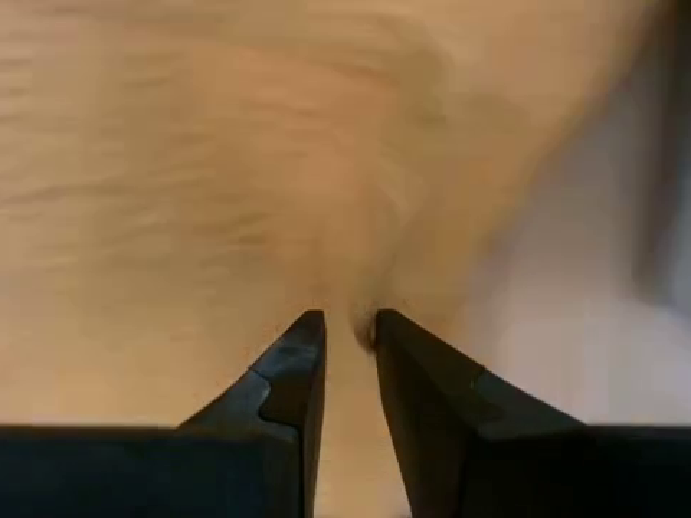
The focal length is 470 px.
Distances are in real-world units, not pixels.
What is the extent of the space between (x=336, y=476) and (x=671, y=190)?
0.543 ft

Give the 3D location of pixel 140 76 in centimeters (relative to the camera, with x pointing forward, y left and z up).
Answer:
(12.1, 5.5, 4.9)

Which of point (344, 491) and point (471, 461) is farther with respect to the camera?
point (344, 491)

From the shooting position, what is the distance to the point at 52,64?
0.359 feet

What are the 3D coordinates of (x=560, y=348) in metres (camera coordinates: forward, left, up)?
(0.188, -0.083, -0.035)

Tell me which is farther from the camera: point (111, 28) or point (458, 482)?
point (111, 28)

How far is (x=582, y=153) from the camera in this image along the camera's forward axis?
0.17 metres

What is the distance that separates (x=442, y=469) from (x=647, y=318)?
16.1 centimetres

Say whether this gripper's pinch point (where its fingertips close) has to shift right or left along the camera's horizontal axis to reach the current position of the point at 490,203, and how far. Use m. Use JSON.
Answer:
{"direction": "right", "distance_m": 0.050}

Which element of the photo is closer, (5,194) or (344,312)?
(5,194)

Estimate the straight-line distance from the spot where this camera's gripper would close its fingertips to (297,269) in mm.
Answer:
50

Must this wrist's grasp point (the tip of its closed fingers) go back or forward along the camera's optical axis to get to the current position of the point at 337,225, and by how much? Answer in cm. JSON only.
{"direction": "forward", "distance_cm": 4.6}

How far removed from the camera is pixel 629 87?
173mm

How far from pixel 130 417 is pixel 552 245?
159 mm

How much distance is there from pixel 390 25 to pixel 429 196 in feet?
0.18

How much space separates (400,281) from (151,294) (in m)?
0.08

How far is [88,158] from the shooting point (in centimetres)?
11.9

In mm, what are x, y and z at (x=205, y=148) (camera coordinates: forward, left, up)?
(135, 42, 33)

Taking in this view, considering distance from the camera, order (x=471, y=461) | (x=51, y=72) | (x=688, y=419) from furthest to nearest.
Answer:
(x=688, y=419)
(x=51, y=72)
(x=471, y=461)

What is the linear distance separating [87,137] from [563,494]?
127 mm

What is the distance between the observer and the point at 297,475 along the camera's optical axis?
0.06 m

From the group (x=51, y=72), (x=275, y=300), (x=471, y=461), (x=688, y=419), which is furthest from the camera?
(x=688, y=419)

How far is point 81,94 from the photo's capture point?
4.51 inches

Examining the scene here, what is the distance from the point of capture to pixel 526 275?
0.18m

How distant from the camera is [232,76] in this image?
135 millimetres

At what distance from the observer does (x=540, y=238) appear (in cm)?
17.7

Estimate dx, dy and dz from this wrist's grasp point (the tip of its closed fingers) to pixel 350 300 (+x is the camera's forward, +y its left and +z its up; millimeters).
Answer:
(53, 0, 4)
